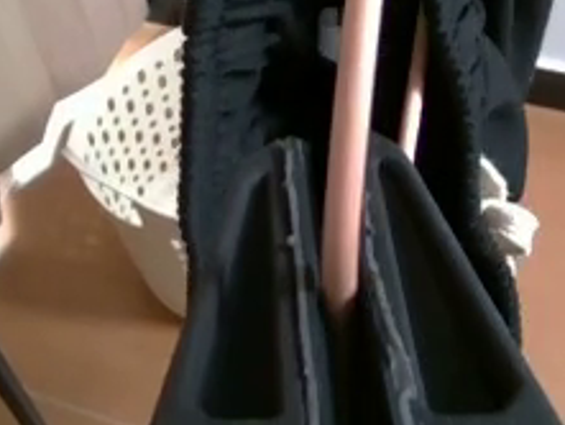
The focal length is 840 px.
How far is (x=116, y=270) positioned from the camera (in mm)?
1404

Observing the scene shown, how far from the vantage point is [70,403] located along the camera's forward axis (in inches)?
49.63

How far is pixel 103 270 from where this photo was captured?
1.41 meters

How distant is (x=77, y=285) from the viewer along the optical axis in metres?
1.39

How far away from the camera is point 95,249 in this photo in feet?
4.70

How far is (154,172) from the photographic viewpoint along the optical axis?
1.34m

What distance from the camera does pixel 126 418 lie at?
4.060 ft
